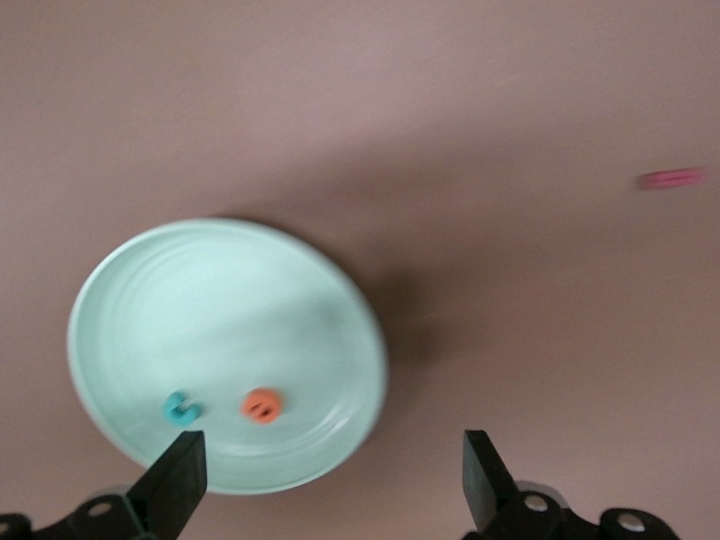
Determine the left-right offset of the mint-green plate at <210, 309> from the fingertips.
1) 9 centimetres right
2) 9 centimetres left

2

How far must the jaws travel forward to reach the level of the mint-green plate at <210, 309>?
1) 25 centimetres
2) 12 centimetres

2

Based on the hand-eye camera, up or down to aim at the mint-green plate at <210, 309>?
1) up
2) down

1

